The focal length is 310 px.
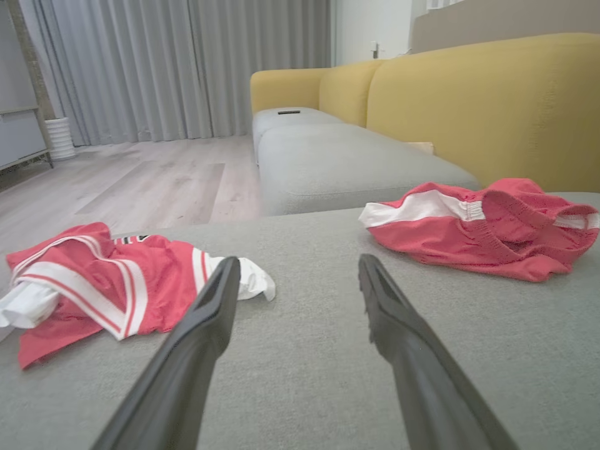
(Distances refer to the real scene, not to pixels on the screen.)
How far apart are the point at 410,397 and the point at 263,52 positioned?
399.1 cm

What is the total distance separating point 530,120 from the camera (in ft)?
2.362

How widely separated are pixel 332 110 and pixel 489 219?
2205 millimetres

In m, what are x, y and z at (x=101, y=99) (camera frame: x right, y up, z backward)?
(-2.252, 1.426, -3.441)

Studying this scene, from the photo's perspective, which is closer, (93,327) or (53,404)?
(53,404)

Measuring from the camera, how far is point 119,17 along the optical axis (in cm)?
316.9

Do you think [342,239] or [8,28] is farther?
[8,28]

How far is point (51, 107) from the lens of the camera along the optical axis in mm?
2851

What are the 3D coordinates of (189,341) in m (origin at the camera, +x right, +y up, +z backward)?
(-0.027, -0.028, -0.073)

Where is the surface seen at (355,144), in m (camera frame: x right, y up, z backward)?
(0.196, 0.282, -1.086)

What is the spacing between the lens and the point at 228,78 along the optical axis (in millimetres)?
3552

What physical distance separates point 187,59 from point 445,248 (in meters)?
3.853

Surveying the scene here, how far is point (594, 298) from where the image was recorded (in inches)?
11.53

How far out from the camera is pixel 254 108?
2.933 meters

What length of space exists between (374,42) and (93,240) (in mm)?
2578

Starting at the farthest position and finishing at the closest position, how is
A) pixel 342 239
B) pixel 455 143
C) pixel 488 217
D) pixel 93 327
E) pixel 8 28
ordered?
1. pixel 8 28
2. pixel 455 143
3. pixel 342 239
4. pixel 488 217
5. pixel 93 327

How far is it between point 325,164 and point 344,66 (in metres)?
1.710

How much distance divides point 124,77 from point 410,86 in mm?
3398

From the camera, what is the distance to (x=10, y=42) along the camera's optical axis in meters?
2.652

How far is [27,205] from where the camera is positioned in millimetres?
1750

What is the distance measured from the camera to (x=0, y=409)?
8.43 inches

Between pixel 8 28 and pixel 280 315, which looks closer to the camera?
pixel 280 315

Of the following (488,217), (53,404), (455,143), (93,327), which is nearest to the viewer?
(53,404)
